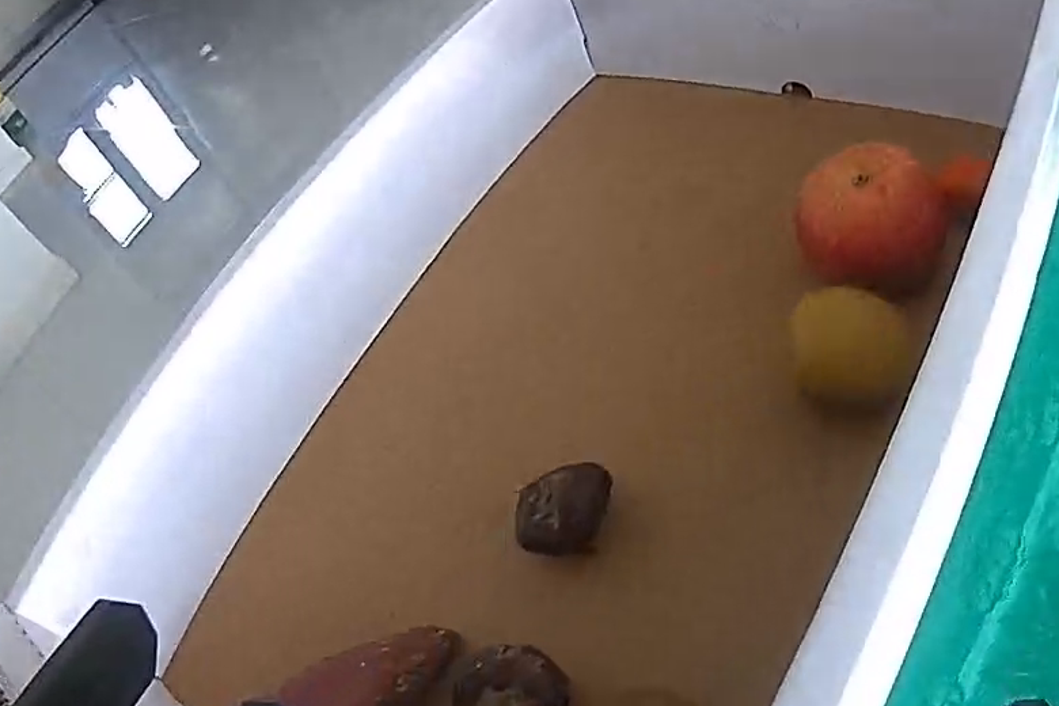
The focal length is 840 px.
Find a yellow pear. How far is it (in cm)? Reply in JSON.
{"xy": [843, 345], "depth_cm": 28.6}
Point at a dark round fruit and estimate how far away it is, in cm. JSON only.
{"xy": [566, 504], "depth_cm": 29.8}
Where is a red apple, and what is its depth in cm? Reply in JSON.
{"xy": [866, 209], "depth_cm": 29.5}
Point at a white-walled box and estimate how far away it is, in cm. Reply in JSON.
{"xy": [1014, 245], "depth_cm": 21.5}
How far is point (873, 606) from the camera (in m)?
0.177
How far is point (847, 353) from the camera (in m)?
0.286
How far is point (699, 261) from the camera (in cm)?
36.9
